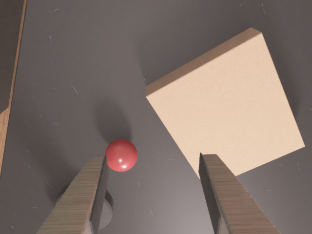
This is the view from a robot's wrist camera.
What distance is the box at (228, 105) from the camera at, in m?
It's roughly 0.299 m from the lens.

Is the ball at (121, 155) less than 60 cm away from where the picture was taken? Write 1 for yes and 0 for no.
1

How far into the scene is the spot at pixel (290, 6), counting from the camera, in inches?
It's about 11.1 in away.

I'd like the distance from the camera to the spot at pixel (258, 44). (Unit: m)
0.267 m or so.

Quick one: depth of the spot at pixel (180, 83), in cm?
I'd say 28.5 cm.

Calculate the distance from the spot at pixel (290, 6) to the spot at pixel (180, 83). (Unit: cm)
That's roughly 14.4 cm.

